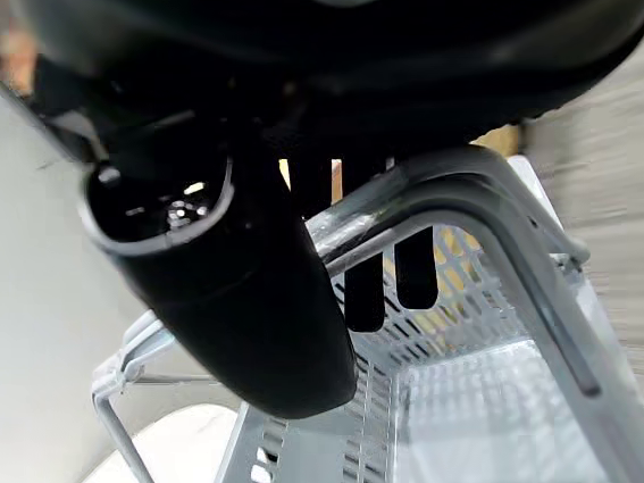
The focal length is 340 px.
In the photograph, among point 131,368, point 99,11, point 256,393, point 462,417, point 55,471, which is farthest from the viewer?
point 55,471

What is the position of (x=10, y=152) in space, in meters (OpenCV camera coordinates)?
(-0.777, -0.220, 0.894)

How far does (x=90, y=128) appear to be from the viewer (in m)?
0.061

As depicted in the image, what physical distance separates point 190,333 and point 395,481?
1.143ft

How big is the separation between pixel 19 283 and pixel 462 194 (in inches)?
42.39

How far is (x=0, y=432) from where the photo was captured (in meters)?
0.740

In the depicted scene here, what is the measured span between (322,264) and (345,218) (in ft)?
0.065

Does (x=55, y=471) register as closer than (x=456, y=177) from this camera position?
No

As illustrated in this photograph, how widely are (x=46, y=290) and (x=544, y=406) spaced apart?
3.456ft

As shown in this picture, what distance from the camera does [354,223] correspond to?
87 mm

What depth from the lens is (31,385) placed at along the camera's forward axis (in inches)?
31.36

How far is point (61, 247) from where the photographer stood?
2.986 feet

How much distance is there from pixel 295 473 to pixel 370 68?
0.291 metres

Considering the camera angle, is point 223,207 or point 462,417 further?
point 462,417

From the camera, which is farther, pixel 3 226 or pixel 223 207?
pixel 3 226

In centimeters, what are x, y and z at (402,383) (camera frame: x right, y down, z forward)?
(9.2, 16.2, 37.7)

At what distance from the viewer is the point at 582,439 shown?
0.788 feet

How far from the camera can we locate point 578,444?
0.785ft

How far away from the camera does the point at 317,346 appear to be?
0.244 feet

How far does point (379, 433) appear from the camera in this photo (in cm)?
33.8

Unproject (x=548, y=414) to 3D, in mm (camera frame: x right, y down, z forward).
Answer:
(188, 143, 268)

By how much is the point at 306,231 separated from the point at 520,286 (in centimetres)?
5.9

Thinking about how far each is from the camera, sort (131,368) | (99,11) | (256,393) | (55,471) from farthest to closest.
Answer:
(55,471), (131,368), (256,393), (99,11)
